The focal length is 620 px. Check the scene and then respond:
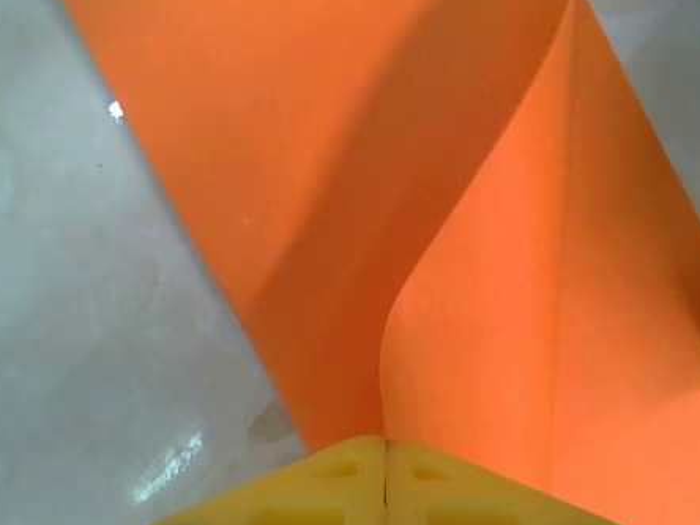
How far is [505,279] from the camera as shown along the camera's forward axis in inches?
4.62

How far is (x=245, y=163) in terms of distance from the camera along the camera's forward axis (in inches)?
4.84

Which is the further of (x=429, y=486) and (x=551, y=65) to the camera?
(x=551, y=65)

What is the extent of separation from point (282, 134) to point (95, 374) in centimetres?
6.0

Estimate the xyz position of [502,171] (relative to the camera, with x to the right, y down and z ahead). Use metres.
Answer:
(0.030, -0.018, 0.122)

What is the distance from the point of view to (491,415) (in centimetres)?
11.5

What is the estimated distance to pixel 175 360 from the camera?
0.12m

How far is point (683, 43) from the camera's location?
0.405ft

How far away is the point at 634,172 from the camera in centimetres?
12.5

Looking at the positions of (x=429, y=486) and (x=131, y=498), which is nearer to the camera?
(x=429, y=486)

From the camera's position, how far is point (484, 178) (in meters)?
0.12

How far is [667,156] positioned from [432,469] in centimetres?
8.5

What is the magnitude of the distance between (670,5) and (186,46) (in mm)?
99

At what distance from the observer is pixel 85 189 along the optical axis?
0.402ft

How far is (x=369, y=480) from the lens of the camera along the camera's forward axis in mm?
77

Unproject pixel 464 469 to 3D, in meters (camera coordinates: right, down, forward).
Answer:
(0.015, 0.027, 0.080)

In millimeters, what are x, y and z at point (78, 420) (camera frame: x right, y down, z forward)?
(-53, 31, 125)

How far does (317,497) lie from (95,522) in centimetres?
7.4

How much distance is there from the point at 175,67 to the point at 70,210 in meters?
0.04
